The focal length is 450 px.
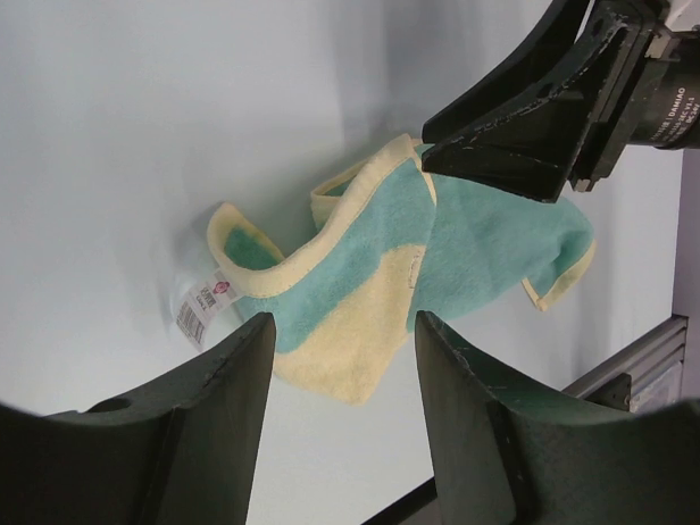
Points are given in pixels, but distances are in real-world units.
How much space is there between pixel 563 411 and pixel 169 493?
2.38 inches

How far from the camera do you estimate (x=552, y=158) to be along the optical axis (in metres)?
0.239

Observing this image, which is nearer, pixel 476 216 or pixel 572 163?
pixel 572 163

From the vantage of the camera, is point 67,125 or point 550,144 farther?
point 550,144

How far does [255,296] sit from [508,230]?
0.823 feet

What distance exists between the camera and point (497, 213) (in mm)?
374

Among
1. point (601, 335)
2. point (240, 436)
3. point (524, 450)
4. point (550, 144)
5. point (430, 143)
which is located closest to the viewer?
point (524, 450)

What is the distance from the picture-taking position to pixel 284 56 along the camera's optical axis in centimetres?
26.0

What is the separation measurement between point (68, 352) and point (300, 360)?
0.122m

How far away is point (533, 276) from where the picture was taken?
433 millimetres

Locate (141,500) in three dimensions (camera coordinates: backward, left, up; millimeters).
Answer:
(-60, 29, -33)

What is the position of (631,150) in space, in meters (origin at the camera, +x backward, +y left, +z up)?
(-0.533, -0.340, 0.135)

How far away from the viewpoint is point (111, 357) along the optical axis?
22.7 cm

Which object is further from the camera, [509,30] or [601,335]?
[601,335]

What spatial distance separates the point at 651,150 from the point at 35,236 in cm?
66.0

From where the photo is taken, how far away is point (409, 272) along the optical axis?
1.000 feet

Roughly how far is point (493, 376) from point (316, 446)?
10.11 inches

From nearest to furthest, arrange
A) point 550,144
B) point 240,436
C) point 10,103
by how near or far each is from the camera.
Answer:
1. point 240,436
2. point 10,103
3. point 550,144

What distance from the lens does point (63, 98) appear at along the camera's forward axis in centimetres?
20.0

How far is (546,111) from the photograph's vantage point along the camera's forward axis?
23.0cm

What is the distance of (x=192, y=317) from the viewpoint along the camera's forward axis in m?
0.232

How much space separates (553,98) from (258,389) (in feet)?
0.664

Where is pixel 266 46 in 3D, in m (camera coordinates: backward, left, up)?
(-0.253, 0.048, 0.124)
